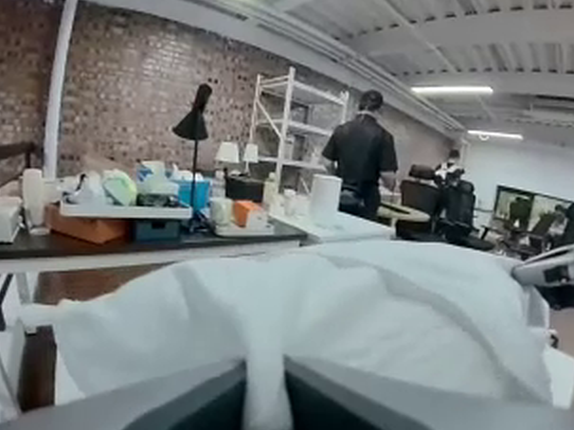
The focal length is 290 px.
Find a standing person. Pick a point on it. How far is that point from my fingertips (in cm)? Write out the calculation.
Where the fingertips would meet: at (276, 350), depth ≈ 11.0 cm
Standing person: at (360, 146), depth ≈ 179.1 cm
Ahead = object depth - fingertip depth = 179.1 - 11.0 = 168.1 cm
Right of the fingertips ≈ 67.1 cm
Down from the fingertips ≈ -52.5 cm
Total distance = √(ahead² + right² + down²) = √(168.1² + 67.1² + (-52.5)²) = 188.5 cm
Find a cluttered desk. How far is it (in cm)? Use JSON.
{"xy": [120, 215], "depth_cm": 75.0}
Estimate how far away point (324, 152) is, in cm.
203.6
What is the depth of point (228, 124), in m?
3.245
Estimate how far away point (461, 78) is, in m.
3.760
